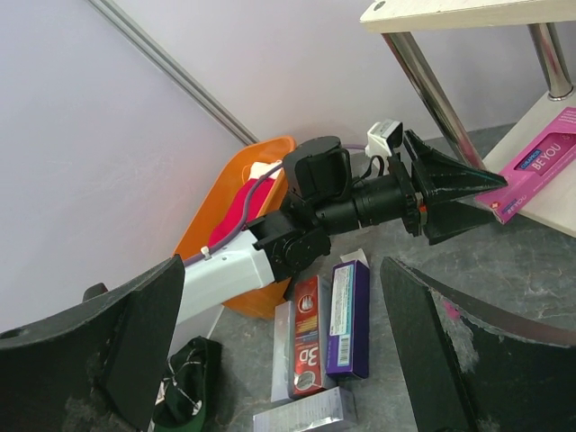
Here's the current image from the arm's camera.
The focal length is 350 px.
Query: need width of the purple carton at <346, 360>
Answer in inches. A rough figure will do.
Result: Maybe 2 inches.
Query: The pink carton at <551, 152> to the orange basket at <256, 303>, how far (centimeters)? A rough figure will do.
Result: The distance is about 51 centimeters.
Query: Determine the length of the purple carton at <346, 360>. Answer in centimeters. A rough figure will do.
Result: I'd guess 18 centimeters.
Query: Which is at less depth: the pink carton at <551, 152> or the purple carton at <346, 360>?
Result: The pink carton is closer.
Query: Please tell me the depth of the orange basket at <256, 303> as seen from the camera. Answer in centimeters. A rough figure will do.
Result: It's roughly 67 centimeters from the lens.
